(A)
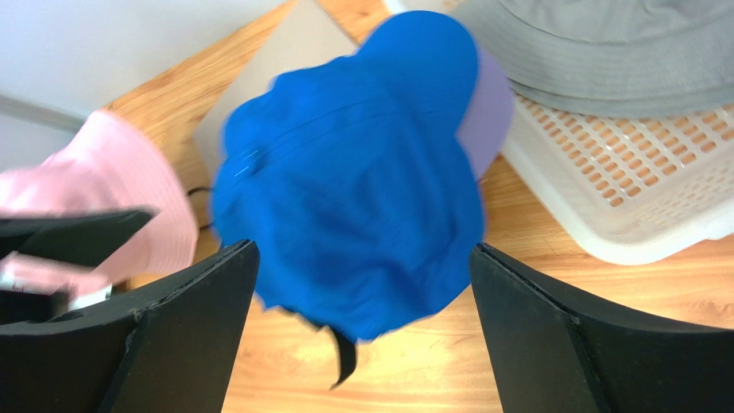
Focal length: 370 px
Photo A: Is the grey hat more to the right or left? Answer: right
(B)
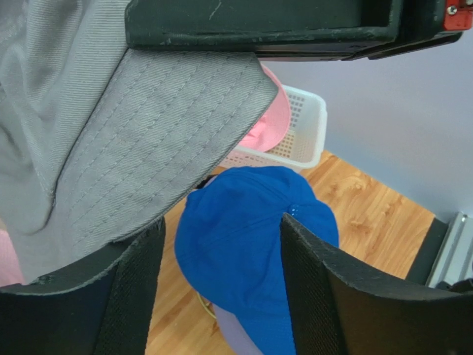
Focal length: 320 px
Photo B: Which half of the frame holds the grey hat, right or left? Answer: left
